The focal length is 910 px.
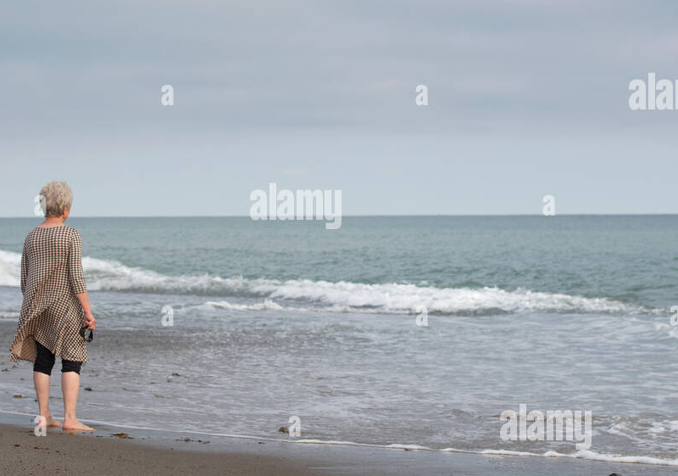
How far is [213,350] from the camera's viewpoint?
15.3 meters

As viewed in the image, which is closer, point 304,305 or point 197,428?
point 197,428

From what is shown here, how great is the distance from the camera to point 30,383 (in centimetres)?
1129

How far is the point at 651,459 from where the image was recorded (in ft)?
25.7

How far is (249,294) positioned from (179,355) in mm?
15411

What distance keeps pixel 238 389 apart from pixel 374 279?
26073 millimetres

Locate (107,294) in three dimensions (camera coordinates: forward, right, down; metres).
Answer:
(28.39, -7.32, 1.80)

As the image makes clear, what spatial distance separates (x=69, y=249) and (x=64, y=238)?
0.11 m

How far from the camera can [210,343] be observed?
16.2 meters

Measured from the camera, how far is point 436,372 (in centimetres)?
1270

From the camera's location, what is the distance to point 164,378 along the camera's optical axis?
39.7 feet

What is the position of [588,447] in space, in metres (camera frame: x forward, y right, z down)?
(8.26, 2.23, 1.88)

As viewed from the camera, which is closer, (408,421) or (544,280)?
(408,421)

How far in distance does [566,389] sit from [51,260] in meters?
6.67

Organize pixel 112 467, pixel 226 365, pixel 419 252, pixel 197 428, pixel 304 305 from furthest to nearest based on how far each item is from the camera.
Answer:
1. pixel 419 252
2. pixel 304 305
3. pixel 226 365
4. pixel 197 428
5. pixel 112 467

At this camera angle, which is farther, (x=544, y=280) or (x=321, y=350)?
(x=544, y=280)

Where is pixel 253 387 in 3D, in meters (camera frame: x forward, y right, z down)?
(11.52, -1.09, 1.90)

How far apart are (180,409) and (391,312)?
14.4 metres

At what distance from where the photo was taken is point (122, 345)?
51.4 ft

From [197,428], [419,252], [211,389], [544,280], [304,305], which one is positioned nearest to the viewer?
[197,428]

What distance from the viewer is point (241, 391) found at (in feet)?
36.7

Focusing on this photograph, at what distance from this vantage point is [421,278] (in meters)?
36.7

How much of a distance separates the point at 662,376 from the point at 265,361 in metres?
5.66
